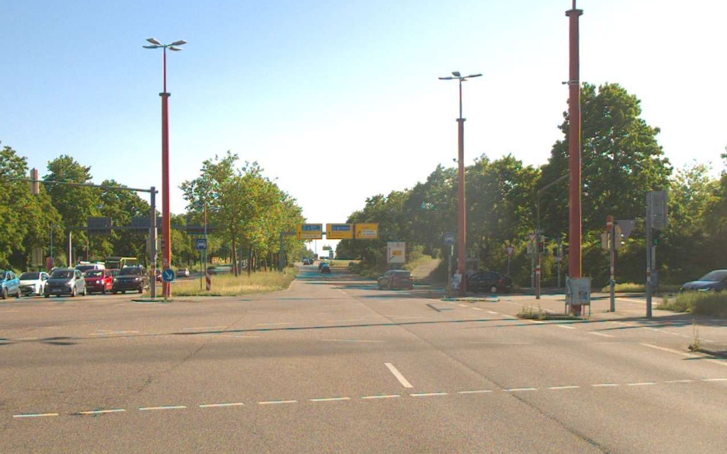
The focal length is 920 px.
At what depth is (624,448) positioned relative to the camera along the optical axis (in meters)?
8.28

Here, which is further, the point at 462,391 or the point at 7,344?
the point at 7,344

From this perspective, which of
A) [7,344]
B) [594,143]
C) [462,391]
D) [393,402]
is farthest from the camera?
[594,143]

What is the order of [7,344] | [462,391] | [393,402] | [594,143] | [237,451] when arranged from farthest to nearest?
[594,143] → [7,344] → [462,391] → [393,402] → [237,451]

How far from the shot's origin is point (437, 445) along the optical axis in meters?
8.30

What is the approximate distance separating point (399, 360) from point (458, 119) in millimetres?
41284

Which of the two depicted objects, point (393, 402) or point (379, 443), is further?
point (393, 402)

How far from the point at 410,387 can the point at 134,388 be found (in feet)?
12.1

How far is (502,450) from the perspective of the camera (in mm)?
8048

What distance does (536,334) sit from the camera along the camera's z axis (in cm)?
2208

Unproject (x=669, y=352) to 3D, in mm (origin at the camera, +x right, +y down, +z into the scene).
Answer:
(5857, 2293, 17943)

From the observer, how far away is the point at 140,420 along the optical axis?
9.41 metres

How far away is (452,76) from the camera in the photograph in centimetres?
5614

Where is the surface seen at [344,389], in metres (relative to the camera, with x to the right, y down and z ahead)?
(-0.25, 2.04, 12.04)

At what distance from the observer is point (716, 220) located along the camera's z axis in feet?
240

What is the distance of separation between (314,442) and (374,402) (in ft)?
8.74

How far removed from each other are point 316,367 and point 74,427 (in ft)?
19.3

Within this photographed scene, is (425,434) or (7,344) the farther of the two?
(7,344)

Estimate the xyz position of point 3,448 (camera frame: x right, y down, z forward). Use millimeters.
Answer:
(-3169, 1854, 7832)

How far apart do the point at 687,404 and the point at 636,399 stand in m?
0.61

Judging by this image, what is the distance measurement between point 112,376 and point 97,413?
325 centimetres

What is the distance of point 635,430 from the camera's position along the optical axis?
9.22 m

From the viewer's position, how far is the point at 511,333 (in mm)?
22155
